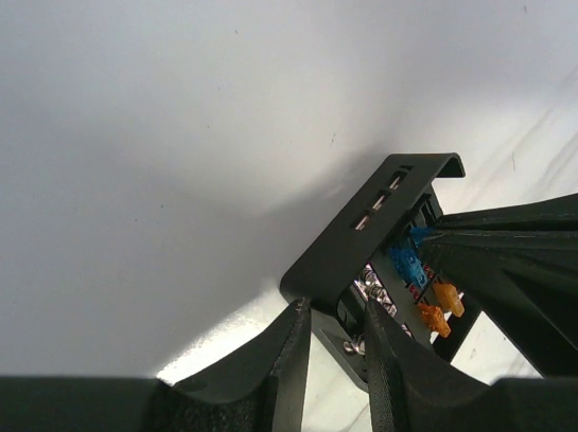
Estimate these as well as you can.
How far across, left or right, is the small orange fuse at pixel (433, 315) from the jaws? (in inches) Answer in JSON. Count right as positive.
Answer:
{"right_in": 1.9}
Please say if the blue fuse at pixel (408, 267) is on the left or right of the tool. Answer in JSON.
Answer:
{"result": "right"}
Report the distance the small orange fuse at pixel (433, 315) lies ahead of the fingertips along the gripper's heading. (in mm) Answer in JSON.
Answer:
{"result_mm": 15}
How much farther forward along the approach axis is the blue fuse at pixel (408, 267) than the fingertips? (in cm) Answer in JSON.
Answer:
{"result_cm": 2.3}
